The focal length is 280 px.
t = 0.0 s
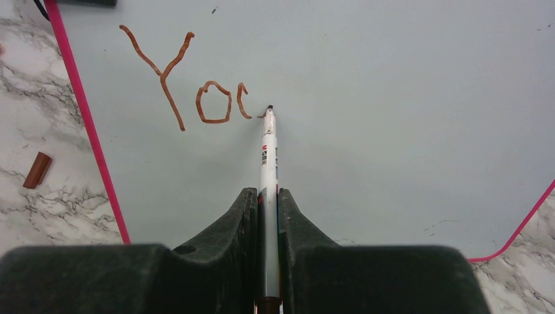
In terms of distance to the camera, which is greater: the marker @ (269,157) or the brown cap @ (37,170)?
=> brown cap
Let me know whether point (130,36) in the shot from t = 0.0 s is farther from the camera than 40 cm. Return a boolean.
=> False
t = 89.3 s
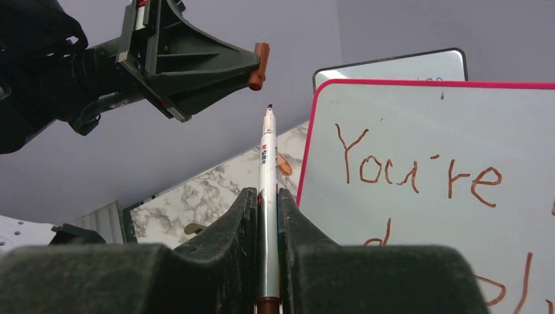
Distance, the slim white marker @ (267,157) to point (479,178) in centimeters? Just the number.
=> 21.8
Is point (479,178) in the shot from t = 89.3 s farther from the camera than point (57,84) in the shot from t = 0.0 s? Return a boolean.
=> False
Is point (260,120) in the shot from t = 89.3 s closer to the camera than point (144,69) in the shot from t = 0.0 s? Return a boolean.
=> False
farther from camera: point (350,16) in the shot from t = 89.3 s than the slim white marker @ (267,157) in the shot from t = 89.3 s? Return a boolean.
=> True
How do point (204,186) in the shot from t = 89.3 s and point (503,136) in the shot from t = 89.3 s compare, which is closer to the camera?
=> point (503,136) in the shot from t = 89.3 s
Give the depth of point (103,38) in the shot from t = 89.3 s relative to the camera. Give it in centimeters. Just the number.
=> 54.3
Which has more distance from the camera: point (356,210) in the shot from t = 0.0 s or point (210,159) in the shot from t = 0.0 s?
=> point (356,210) in the shot from t = 0.0 s
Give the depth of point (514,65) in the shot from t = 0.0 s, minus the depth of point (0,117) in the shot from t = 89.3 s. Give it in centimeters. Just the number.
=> -3.5
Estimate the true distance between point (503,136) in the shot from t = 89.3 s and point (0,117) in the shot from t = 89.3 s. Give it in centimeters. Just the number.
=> 43.8
